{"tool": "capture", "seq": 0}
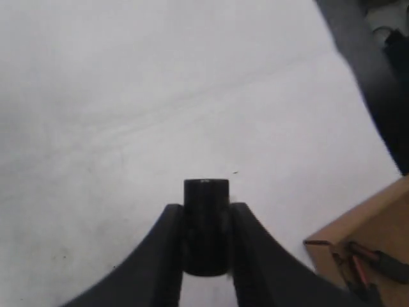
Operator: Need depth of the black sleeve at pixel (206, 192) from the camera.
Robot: 10.9 centimeters
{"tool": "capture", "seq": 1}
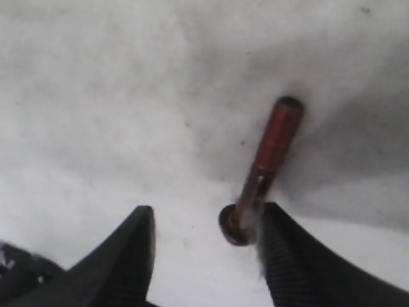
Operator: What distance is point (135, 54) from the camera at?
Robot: 11.7 centimeters
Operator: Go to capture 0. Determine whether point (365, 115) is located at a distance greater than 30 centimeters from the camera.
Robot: yes
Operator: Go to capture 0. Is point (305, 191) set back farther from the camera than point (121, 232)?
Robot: yes
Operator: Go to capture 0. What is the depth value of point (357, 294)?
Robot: 32.2 centimeters
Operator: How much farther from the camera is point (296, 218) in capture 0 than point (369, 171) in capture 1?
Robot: 24.2 centimeters
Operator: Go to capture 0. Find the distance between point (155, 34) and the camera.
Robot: 36.1 centimeters
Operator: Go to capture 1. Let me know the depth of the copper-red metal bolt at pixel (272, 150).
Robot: 10.6 centimeters
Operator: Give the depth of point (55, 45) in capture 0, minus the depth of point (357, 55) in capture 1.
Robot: 23.9 centimeters
